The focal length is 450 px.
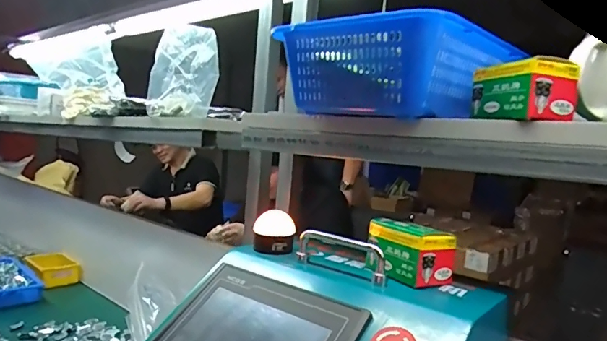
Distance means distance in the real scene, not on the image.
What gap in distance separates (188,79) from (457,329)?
2.205ft

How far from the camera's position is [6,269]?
3.755ft

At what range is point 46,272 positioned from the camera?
3.874 ft

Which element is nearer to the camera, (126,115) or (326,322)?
(326,322)

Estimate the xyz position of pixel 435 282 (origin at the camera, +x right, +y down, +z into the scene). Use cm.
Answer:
(13.2, 11.2, 45.0)

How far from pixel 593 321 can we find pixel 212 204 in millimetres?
1604

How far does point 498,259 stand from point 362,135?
6.133 ft

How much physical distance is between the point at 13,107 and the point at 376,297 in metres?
1.403

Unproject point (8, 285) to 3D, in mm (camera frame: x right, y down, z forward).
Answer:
(-710, 275, 1079)

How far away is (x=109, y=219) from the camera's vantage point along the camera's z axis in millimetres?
1459

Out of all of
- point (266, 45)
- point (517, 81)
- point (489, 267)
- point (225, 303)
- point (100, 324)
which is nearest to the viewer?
point (517, 81)

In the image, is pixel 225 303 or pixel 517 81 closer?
pixel 517 81

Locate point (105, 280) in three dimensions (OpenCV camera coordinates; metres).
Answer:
(-0.626, 0.348, 1.416)

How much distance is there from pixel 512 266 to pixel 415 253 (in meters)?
2.115

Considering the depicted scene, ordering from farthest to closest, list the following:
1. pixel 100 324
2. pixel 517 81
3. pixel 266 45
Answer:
pixel 100 324
pixel 266 45
pixel 517 81

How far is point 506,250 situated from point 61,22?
92.86 inches

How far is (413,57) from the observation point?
427 mm

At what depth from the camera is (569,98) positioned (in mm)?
393

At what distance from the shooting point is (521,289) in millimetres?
2402

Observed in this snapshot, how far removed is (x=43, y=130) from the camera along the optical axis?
118.0cm

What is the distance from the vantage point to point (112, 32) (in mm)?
1652

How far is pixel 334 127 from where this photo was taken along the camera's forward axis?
0.520 metres

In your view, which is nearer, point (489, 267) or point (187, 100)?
point (187, 100)
